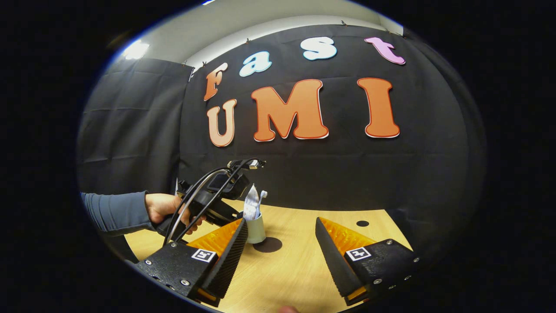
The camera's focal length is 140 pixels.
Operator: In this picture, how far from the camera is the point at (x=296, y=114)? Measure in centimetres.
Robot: Approximately 54.3 centimetres.
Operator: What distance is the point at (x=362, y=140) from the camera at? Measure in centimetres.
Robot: Approximately 45.4 centimetres.
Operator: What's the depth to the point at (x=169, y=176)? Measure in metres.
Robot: Approximately 0.772 metres.
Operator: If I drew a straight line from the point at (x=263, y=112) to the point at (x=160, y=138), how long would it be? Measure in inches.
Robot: Approximately 30.7 inches.
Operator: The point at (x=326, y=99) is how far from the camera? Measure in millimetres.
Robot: Approximately 479 millimetres.
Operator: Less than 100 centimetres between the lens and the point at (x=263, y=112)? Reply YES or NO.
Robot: YES.
